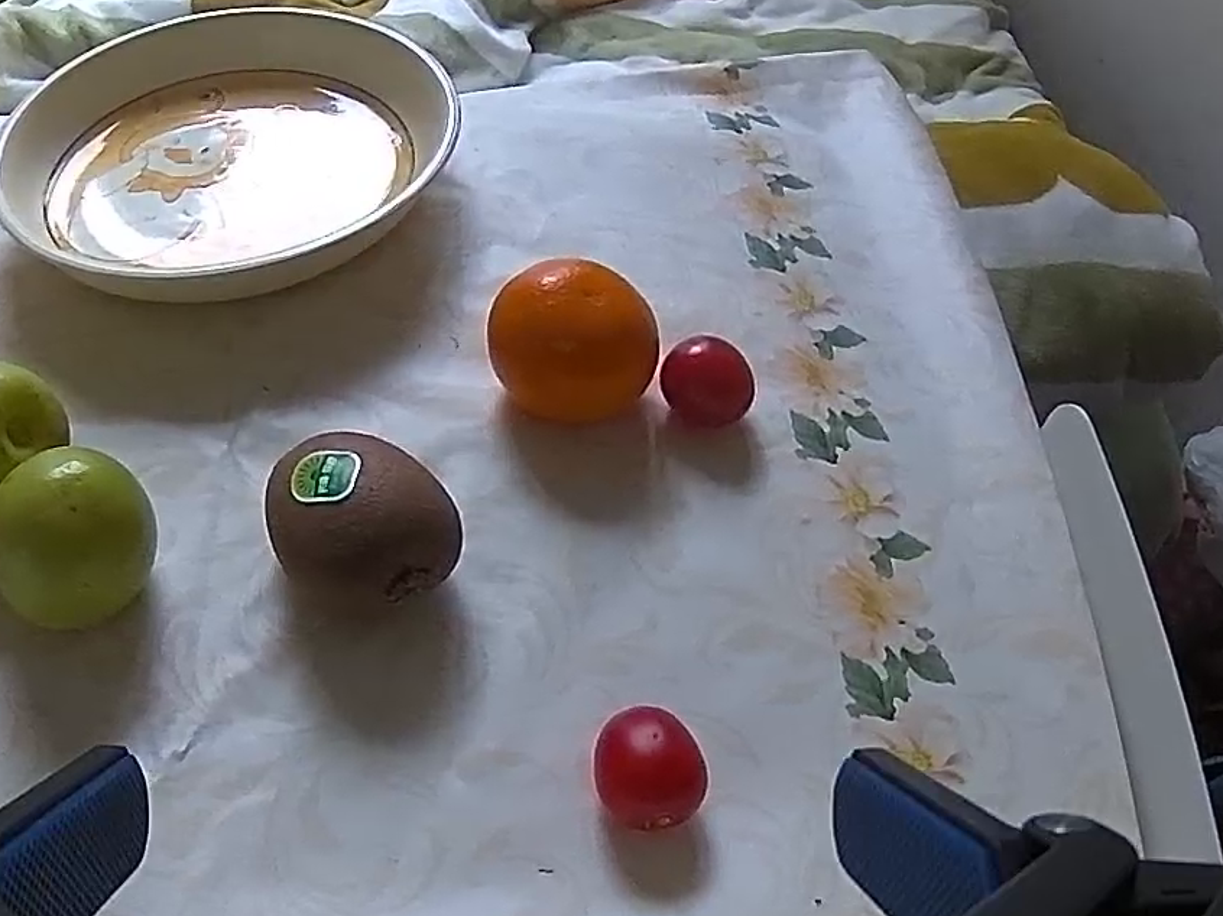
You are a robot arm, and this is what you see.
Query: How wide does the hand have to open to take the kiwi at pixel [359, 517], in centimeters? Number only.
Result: 6
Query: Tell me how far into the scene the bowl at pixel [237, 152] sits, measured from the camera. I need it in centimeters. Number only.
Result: 44
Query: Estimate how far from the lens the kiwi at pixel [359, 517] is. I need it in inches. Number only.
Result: 12
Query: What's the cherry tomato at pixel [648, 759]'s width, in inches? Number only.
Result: 1
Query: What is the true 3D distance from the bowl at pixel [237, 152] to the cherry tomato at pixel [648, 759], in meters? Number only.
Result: 0.31
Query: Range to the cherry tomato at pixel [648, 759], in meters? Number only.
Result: 0.27
